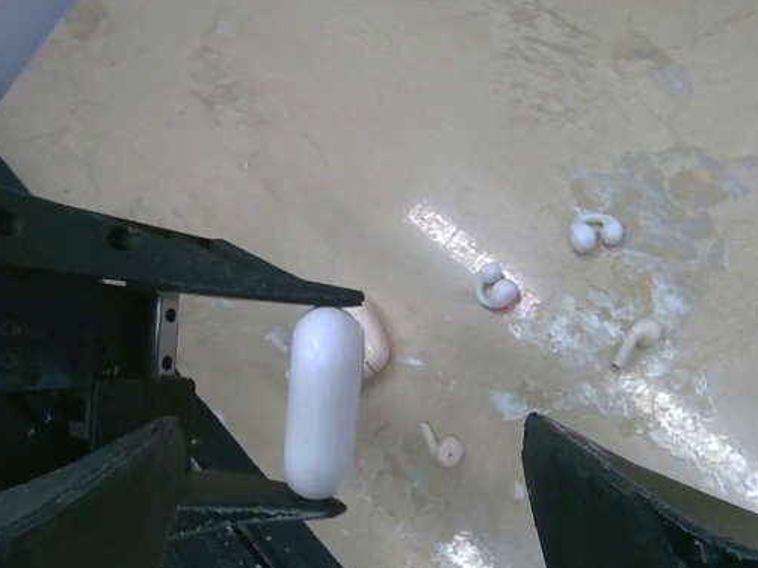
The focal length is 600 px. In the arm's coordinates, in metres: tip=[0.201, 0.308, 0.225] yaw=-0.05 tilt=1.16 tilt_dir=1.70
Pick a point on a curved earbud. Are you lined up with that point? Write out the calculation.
Curved earbud: pixel (497, 293)
Spot straight below the gripper: (489, 471)
Gap right in the image ≈ 0.012 m
Gap up in the image ≈ 0.100 m
Image right, in the arm's axes = (cos(yaw), sin(yaw)) = (cos(-0.05), sin(-0.05)) = (0.999, -0.050)
Image up, in the arm's axes = (-sin(yaw), cos(yaw)) = (0.050, 0.999)
Move = gap right * image right + gap up * image up = 0.012 * (0.999, -0.050) + 0.100 * (0.050, 0.999) = (0.017, 0.099) m
Goal = tip + move = (0.201, 0.308) + (0.017, 0.099) = (0.218, 0.407) m
Distance to move = sqrt(0.017^2 + 0.099^2) = 0.100 m
Lined up (within 0.02 m)? 0.100 >= 0.02, so no
